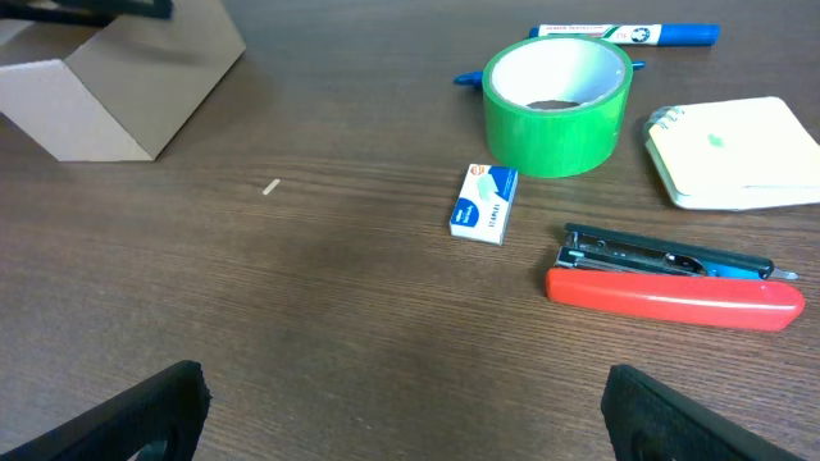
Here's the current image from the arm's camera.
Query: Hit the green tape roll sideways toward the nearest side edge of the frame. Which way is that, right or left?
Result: right
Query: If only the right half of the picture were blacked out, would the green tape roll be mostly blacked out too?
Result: yes
